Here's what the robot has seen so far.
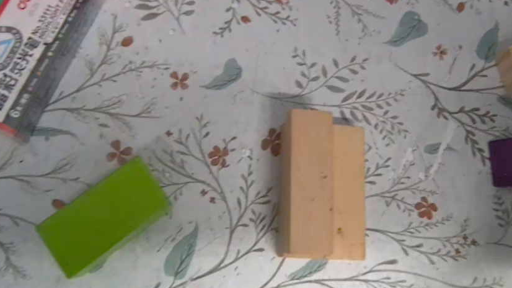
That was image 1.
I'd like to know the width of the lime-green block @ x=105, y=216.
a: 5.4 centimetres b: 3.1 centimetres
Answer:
b: 3.1 centimetres
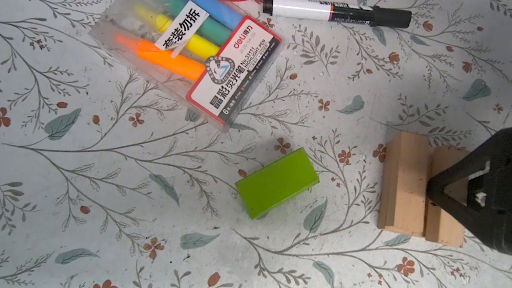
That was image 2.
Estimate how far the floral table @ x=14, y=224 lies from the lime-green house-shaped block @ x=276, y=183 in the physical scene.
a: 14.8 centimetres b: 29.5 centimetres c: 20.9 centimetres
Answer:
c: 20.9 centimetres
